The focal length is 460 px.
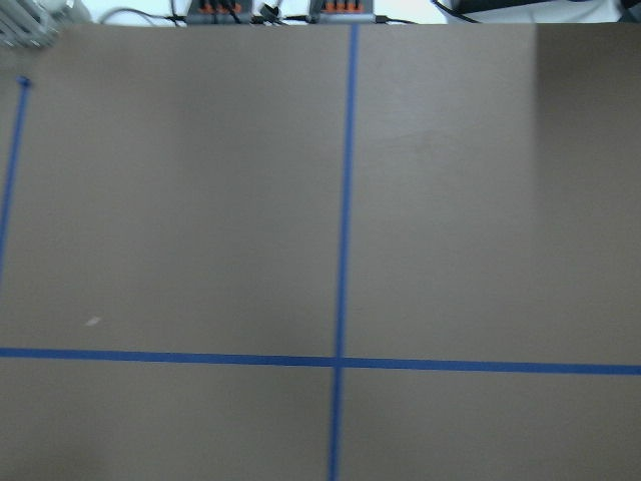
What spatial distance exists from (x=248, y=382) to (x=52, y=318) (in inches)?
9.15

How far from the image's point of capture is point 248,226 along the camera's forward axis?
0.525 metres

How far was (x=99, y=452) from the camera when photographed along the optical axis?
49.0cm

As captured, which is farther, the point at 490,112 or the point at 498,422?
the point at 490,112

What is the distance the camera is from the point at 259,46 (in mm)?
561

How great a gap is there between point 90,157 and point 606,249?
59.4cm

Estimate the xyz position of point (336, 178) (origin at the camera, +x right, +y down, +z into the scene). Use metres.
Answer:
(0.016, -0.069, 0.530)

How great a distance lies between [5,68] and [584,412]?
2.543ft

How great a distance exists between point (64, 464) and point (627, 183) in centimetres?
68.4

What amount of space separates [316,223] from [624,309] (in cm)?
34.2

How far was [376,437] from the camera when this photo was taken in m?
0.482

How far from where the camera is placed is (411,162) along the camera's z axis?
0.529m

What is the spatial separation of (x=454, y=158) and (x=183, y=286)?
33.7cm

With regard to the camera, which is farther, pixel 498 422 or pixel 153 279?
pixel 153 279

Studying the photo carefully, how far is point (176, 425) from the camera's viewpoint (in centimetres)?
49.2

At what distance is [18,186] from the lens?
54.4cm

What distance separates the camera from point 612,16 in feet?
2.135

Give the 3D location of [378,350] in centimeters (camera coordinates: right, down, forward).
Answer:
(6.0, 11.9, 49.7)

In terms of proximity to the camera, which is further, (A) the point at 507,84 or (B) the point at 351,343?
(A) the point at 507,84

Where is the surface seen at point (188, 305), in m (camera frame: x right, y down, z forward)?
(-0.147, 0.073, 0.513)

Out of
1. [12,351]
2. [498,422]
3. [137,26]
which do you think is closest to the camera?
[498,422]

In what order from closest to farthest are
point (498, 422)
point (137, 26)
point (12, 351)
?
point (498, 422) < point (12, 351) < point (137, 26)

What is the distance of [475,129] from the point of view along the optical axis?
0.532m
